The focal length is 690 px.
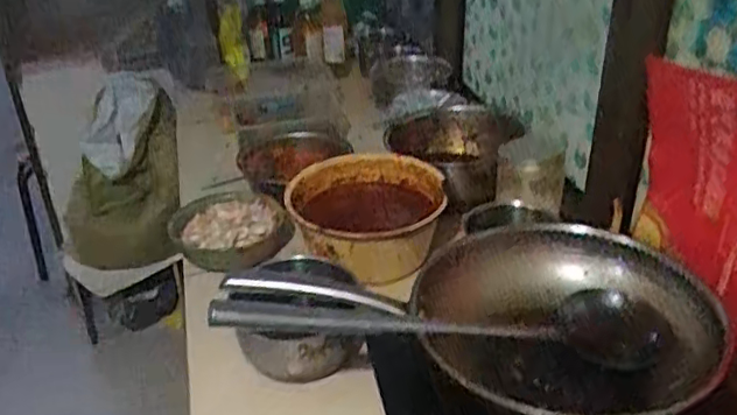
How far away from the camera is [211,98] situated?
1.750 m

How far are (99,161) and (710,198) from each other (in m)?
1.724

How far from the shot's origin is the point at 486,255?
2.935 ft

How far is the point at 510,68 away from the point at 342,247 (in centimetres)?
66.6

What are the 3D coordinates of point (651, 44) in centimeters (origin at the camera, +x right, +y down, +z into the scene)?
(37.8, -21.7, 92.2)

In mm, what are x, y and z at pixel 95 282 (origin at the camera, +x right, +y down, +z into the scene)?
(-871, 240, 2198)

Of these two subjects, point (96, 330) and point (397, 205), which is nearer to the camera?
point (397, 205)

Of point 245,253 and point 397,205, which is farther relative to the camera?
point 397,205

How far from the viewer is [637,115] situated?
3.272ft

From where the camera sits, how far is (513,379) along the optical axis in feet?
2.669

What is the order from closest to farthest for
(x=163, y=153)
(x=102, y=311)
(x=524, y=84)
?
(x=524, y=84) → (x=163, y=153) → (x=102, y=311)

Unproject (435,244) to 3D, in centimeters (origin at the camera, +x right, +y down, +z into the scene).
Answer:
(11.0, 6.0, 112.8)

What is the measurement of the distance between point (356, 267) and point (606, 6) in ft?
1.729

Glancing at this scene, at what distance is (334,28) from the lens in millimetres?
2038

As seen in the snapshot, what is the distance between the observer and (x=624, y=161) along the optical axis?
41.02 inches

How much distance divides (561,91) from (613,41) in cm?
31.1

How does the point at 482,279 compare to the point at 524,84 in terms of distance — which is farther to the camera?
the point at 524,84

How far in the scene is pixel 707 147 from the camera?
0.858 metres

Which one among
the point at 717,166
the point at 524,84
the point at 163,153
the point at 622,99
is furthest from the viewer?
the point at 163,153

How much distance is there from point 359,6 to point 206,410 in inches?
53.96

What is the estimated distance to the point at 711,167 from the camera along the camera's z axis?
2.811 ft

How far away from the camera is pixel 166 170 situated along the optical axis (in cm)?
217.0

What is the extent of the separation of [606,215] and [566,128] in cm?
23.8
